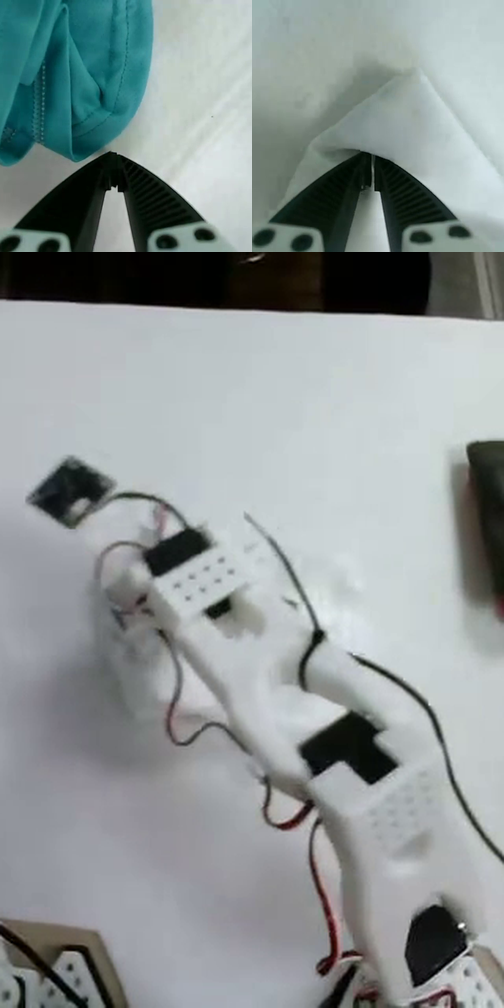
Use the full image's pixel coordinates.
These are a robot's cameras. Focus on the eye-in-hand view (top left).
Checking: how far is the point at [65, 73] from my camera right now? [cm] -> The depth is 10.5 cm.
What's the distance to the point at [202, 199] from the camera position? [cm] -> Looks like 12.9 cm.
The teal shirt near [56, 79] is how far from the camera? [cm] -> The camera is 10.6 cm from the teal shirt near [56, 79].
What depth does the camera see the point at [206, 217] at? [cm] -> Roughly 13.2 cm.
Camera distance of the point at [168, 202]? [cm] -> The camera is 9.1 cm from the point at [168, 202].
